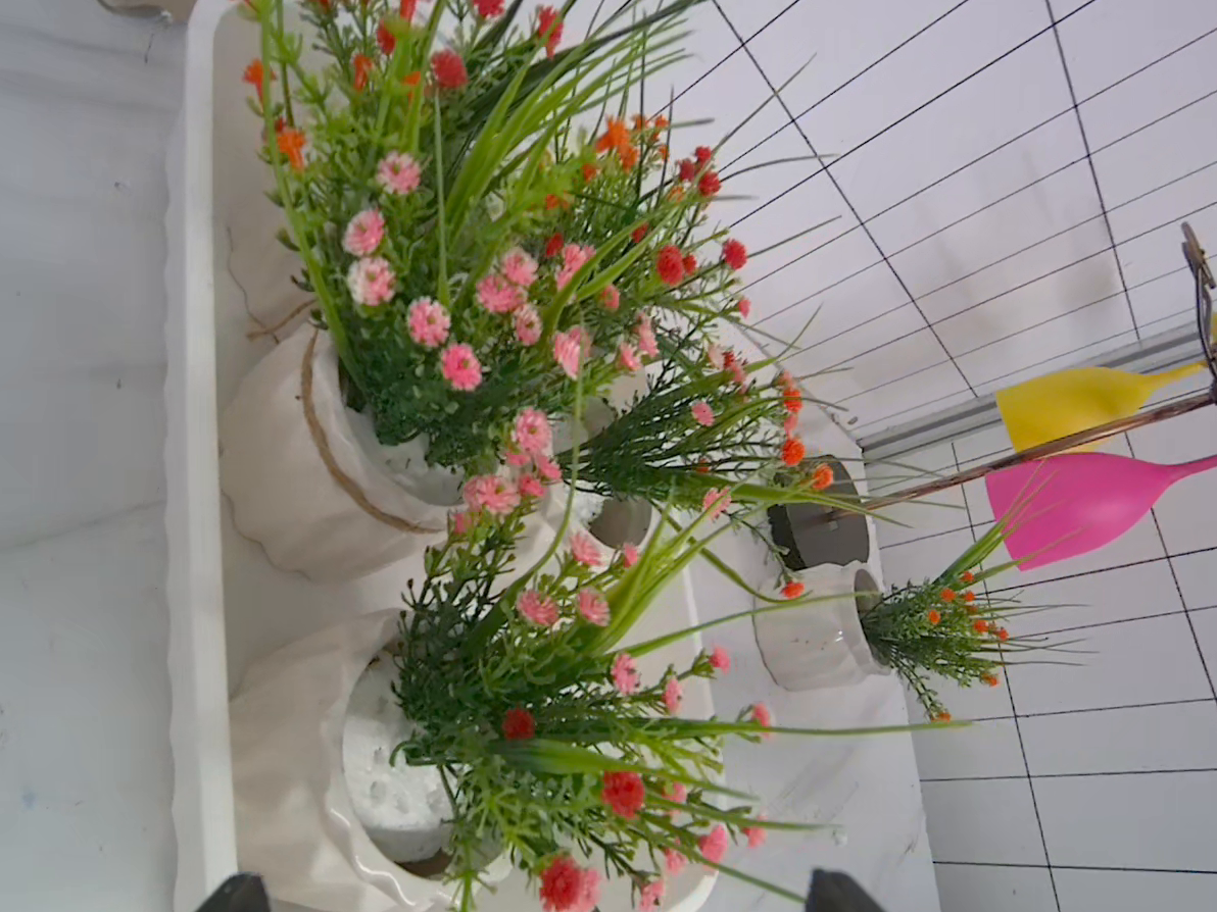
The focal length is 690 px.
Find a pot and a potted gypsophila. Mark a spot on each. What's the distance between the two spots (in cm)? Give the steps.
Pot: pixel (813, 646), depth ≈ 51.9 cm
Potted gypsophila: pixel (419, 97), depth ≈ 16.2 cm
Difference in the image plane ≈ 30.4 cm
Depth difference = 51.9 - 16.2 = 35.7 cm
Total distance = sqrt(difference in the image plane^2 + depth difference^2) = sqrt(30.4^2 + 35.7^2) = 46.9 cm
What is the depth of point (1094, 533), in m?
0.536
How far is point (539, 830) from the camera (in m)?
0.150
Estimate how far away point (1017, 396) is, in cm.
66.4
